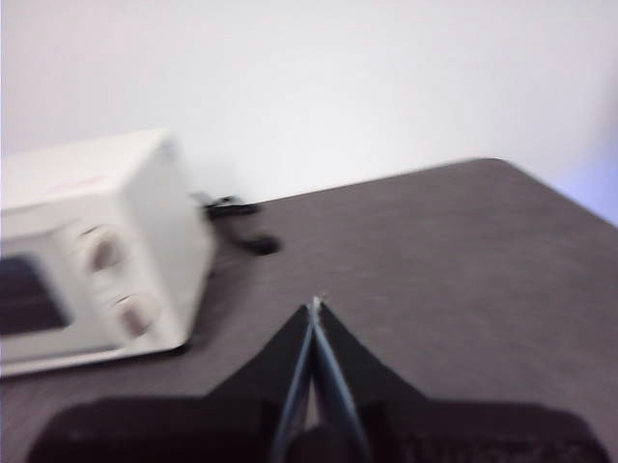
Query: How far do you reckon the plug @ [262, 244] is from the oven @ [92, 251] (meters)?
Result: about 0.284 m
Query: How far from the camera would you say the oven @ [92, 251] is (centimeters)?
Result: about 37.3 cm
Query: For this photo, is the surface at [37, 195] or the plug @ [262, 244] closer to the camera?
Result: the surface at [37, 195]
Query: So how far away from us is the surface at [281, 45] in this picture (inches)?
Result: about 26.9 in
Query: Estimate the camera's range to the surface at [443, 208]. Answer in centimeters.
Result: about 67.1 cm
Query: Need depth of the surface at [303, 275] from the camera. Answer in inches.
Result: about 22.5 in
